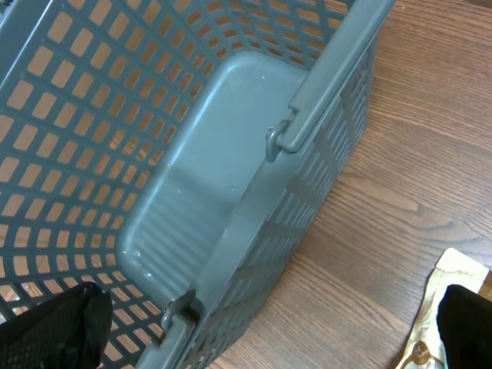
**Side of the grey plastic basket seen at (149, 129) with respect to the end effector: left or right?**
left

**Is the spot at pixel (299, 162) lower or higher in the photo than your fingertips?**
higher

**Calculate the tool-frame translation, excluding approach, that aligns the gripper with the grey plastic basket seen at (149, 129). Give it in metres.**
0.153 to the left, then 0.054 down

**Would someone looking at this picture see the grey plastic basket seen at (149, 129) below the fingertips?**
no

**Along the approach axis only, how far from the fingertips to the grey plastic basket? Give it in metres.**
0.352

